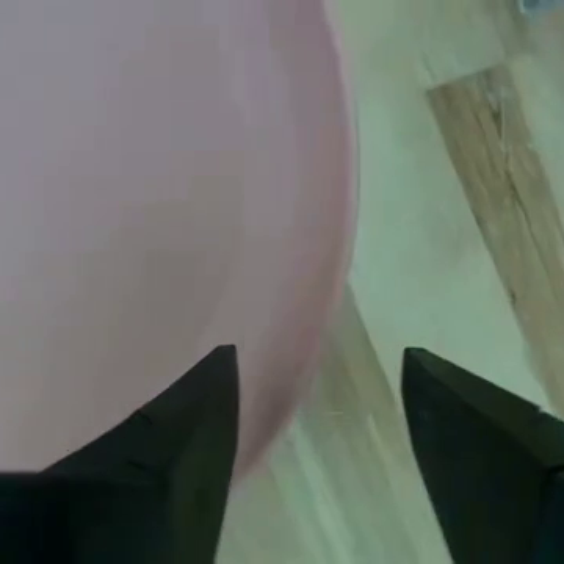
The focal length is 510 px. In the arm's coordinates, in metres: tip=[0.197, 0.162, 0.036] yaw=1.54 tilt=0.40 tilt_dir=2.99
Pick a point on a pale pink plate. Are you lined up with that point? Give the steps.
Pale pink plate: at (61, 163)
Going straight down, the gripper lands at: (303, 353)
Offset right in the picture ~ -0.071 m
Offset up in the picture ~ 0.055 m
Picture right, in the arm's axes = (cos(yaw), sin(yaw)) = (cos(1.54), sin(1.54)) = (0.031, 1.000)
Picture up, in the arm's axes = (-sin(yaw), cos(yaw)) = (-1.000, 0.031)
Move = offset right * picture right + offset up * picture up = -0.071 * (0.031, 1.000) + 0.055 * (-1.000, 0.031) = (-0.057, -0.069) m
New position = tip + move = (0.197, 0.162) + (-0.057, -0.069) = (0.140, 0.093) m
Length of the move = sqrt((-0.057)**2 + (-0.069)**2) = 0.089 m
Lined up (within 0.02 m)? 0.089 >= 0.02, so no
